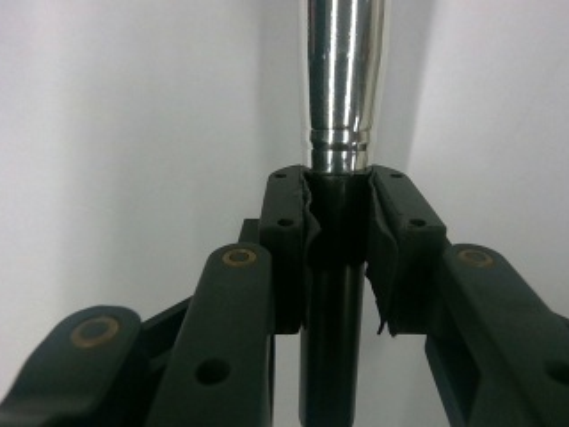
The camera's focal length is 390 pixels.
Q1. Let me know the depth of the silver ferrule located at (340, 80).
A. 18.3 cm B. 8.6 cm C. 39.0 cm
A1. B

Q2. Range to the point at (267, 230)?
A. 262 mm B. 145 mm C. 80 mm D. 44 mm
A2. C

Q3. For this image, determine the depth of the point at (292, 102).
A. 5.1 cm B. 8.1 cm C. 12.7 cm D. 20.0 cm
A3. C

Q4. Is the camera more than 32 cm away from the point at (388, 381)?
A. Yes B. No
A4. B

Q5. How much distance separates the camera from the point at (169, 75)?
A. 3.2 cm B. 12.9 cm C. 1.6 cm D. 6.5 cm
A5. B

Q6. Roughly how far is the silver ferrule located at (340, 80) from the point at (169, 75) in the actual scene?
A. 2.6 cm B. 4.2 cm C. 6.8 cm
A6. C

